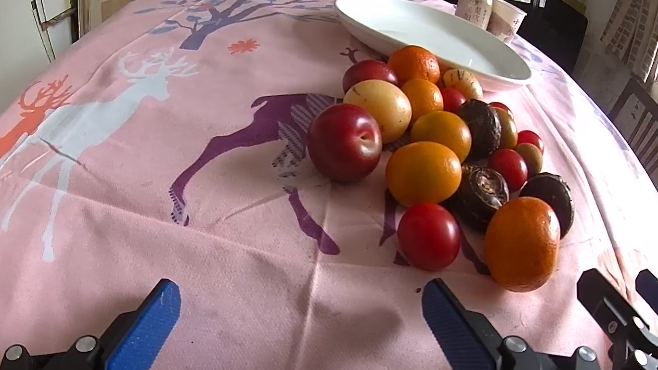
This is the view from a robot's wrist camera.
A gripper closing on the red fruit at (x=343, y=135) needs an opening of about four centimetres.
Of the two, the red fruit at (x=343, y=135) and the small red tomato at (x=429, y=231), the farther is the red fruit.
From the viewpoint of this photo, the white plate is thirty-four centimetres away.
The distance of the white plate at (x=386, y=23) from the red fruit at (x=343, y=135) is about thirty centimetres.
